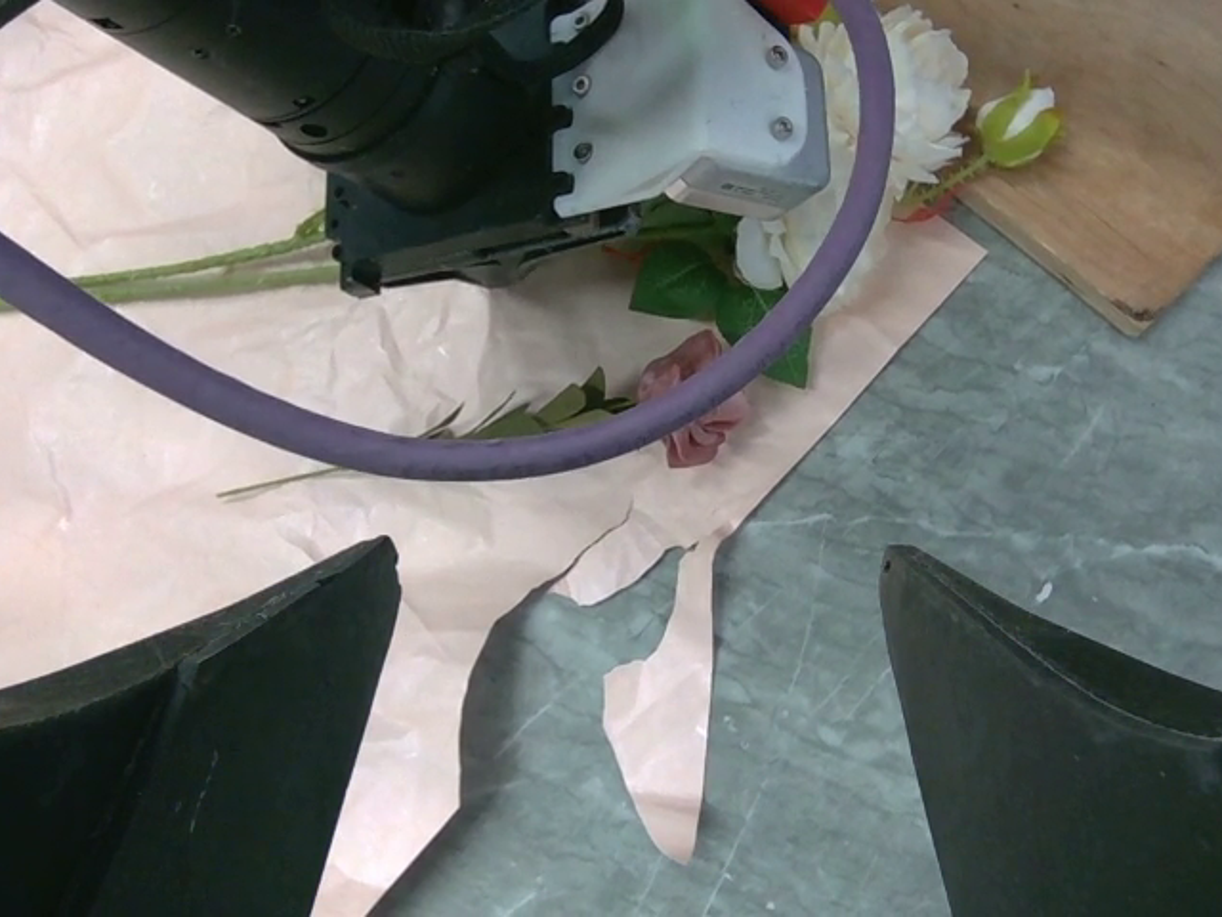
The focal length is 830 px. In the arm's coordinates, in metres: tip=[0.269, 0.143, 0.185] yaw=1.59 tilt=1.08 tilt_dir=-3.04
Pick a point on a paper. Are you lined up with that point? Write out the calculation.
Paper: pixel (41, 535)
Spot straight below the gripper: (723, 595)
Error right in the image ≈ -0.302 m
Error up in the image ≈ 0.027 m
Image right, in the arm's axes = (cos(yaw), sin(yaw)) = (cos(1.59), sin(1.59)) = (-0.019, 1.000)
Image up, in the arm's axes = (-sin(yaw), cos(yaw)) = (-1.000, -0.019)
Move = error right × image right + error up × image up = -0.302 × (-0.019, 1.000) + 0.027 × (-1.000, -0.019) = (-0.021, -0.303) m
New position = tip + move = (0.269, 0.143) + (-0.021, -0.303) = (0.248, -0.160) m
Length of the move = √((-0.021)² + (-0.303)²) = 0.304 m
Lined up (within 0.02 m)? 0.304 ≥ 0.02, so no
